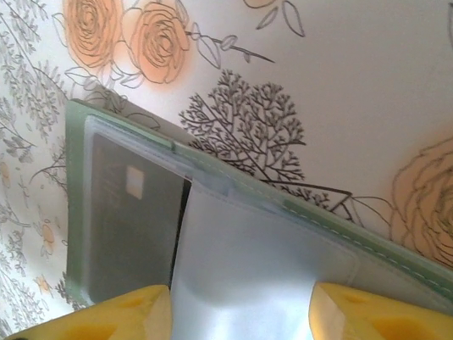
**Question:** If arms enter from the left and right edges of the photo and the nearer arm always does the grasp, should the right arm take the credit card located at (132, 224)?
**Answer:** no

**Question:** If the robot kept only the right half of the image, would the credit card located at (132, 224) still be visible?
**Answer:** no

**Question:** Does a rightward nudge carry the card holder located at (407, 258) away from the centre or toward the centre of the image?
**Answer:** away from the centre

